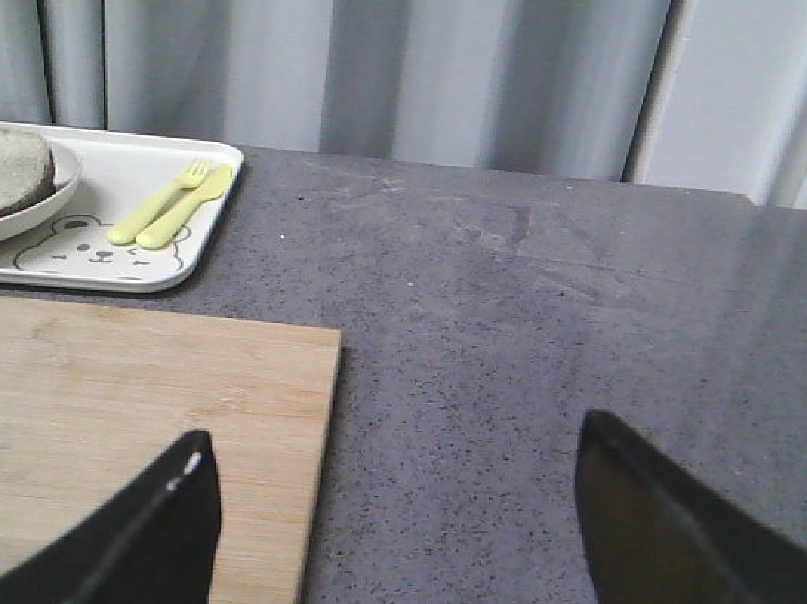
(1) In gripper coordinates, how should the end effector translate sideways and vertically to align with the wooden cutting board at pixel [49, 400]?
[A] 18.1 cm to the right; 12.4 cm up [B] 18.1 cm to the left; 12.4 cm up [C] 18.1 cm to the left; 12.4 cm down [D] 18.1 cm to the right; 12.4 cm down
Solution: C
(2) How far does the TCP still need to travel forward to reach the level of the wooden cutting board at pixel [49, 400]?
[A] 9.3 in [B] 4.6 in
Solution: A
